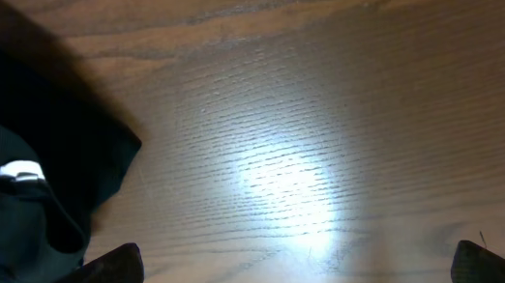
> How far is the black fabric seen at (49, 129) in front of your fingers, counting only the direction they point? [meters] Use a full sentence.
Depth-wise, along the approach, the black fabric lies in front of the fingers by 0.13 meters.
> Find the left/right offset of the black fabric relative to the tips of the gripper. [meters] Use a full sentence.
The side offset from the fingertips to the black fabric works out to 0.17 meters left.
